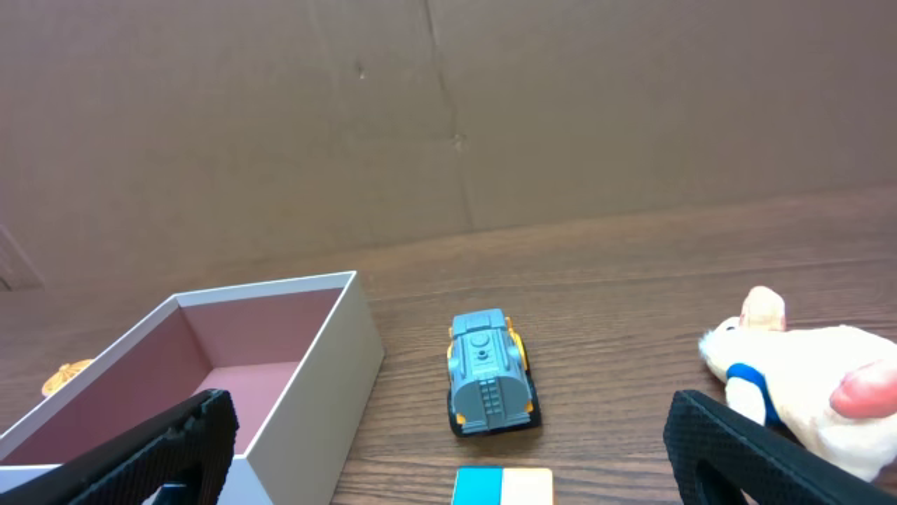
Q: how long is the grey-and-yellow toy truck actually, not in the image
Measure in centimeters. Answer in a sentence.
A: From one end to the other, the grey-and-yellow toy truck is roughly 8.4 centimeters.
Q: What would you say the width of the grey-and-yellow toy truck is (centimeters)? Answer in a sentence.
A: The width of the grey-and-yellow toy truck is 5.3 centimeters.
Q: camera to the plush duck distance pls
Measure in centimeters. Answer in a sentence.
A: The distance between the lens and the plush duck is 23.7 centimeters.
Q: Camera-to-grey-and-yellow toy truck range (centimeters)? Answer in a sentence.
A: Along the camera's viewing axis, the grey-and-yellow toy truck is 28.5 centimeters out.
